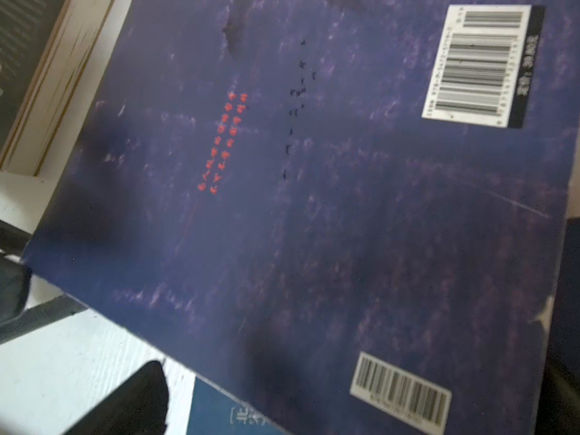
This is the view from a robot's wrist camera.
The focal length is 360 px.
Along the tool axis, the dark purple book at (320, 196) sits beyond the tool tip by 0.042m.
